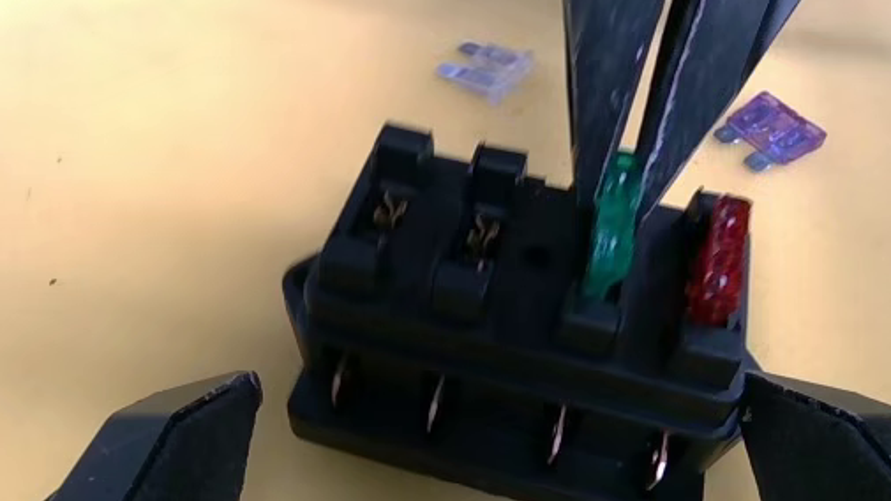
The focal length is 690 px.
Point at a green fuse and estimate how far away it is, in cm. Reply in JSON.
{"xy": [613, 237], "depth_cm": 9.2}
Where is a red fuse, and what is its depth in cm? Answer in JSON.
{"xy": [717, 265], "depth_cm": 9.2}
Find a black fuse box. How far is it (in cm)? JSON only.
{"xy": [509, 369], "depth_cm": 9.8}
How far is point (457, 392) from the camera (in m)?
0.108
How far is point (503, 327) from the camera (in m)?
0.098
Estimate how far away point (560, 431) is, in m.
0.105
